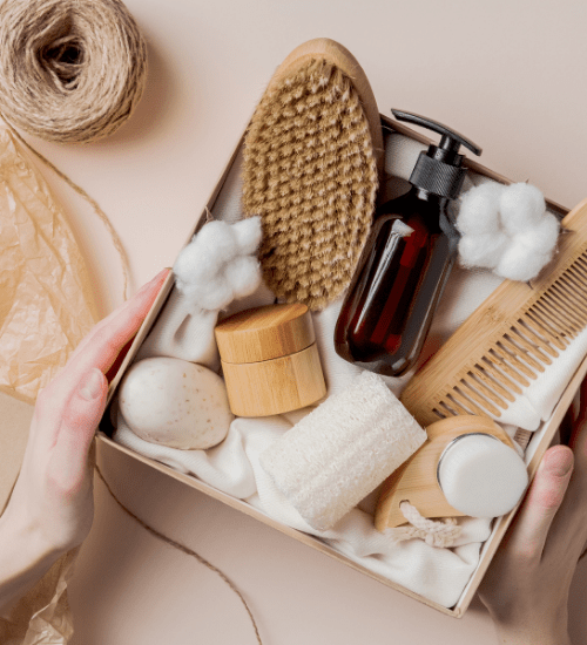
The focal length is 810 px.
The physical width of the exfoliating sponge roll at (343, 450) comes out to 5.0 cm.
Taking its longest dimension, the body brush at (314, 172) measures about 13.2 cm.
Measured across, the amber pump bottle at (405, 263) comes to 4.5 cm.
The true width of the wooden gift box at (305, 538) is 21.0 cm.
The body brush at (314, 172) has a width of 6.7 cm.
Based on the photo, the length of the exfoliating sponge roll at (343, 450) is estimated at 7.4 cm.
